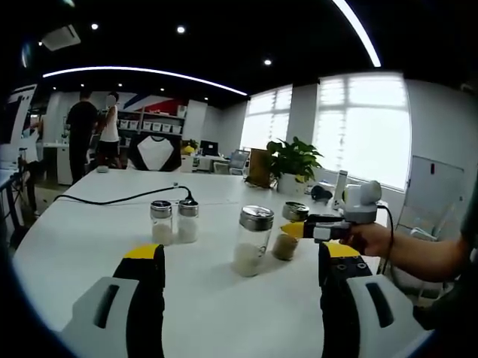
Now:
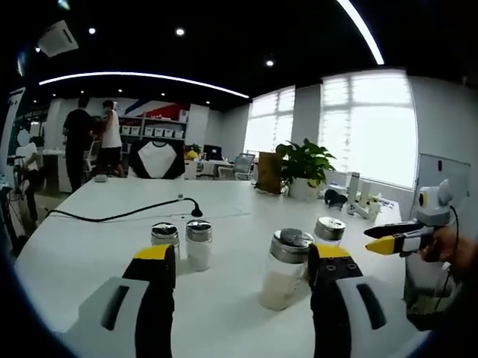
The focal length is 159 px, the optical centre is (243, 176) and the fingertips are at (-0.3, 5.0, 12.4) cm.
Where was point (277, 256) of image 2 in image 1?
[244, 225]
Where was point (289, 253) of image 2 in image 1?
[253, 222]
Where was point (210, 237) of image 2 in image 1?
[197, 213]
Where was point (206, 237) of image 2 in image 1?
[194, 212]
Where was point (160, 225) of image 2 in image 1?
[157, 202]
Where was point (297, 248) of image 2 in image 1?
[259, 218]
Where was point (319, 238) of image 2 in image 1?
[285, 219]
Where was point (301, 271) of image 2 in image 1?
[269, 244]
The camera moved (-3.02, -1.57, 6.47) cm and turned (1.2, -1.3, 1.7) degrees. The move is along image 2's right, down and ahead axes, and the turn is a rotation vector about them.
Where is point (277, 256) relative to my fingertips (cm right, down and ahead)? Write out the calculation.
Same point in image 1: (244, 225)
Lens distortion: too large to triangulate
Estimated depth ≈ 16.0 cm
Right of the camera ≈ 3.9 cm
Down from the camera ≈ 9.1 cm
From the fingertips = (right, down, depth) - fingertips = (3.9, 9.1, 16.0) - (-0.3, 5.0, 12.4) = (4.2, 4.1, 3.6) cm
Between the fingers? no
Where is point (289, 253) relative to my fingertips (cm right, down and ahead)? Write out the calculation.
Same point in image 1: (253, 222)
Lens distortion: too large to triangulate
Estimated depth ≈ 15.2 cm
Right of the camera ≈ 5.0 cm
Down from the camera ≈ 8.3 cm
From the fingertips = (right, down, depth) - fingertips = (5.0, 8.3, 15.2) - (-0.3, 5.0, 12.4) = (5.3, 3.3, 2.8) cm
Between the fingers? no
